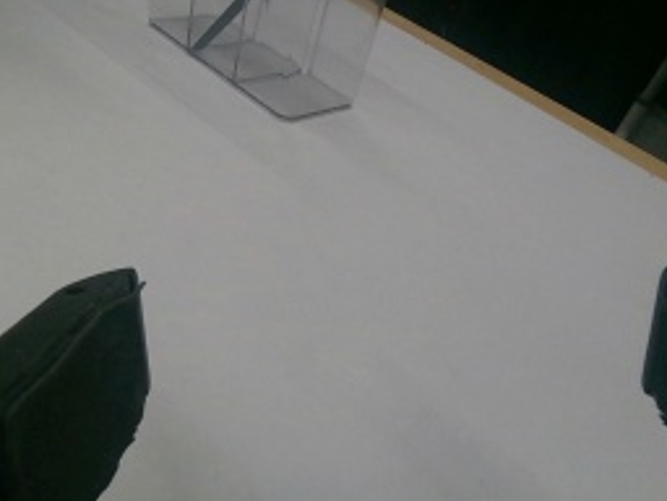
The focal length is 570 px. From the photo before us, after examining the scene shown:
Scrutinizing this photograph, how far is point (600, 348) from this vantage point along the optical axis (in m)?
0.227

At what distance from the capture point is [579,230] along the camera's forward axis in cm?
29.7

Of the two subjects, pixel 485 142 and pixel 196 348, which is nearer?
pixel 196 348

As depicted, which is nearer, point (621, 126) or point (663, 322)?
point (663, 322)

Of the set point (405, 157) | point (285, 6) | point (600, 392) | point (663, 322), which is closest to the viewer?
point (663, 322)

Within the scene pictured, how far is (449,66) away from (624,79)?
4.303 ft

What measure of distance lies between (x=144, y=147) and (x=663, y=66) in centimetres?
155.9

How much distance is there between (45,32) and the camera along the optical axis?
30.2 centimetres

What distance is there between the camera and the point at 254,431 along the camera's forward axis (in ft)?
0.517

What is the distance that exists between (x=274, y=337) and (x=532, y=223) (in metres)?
0.166

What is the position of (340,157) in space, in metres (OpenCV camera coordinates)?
(0.003, -0.046, 0.286)

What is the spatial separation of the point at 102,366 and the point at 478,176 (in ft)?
0.875

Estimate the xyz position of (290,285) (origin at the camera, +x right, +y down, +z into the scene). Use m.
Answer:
(-0.016, 0.013, 0.207)

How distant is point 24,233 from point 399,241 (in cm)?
14.3

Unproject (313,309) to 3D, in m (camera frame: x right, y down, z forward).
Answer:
(-0.007, 0.021, 0.201)

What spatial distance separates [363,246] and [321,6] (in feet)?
0.407

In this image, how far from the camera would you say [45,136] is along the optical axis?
23.4 cm

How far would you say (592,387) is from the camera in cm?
20.9

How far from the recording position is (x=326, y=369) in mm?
182

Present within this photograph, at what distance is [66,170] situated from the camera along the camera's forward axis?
0.221 m

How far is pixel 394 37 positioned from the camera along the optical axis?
1.499 ft

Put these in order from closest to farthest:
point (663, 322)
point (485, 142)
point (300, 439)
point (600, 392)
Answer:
point (663, 322) < point (300, 439) < point (600, 392) < point (485, 142)

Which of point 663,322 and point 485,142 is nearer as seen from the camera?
point 663,322
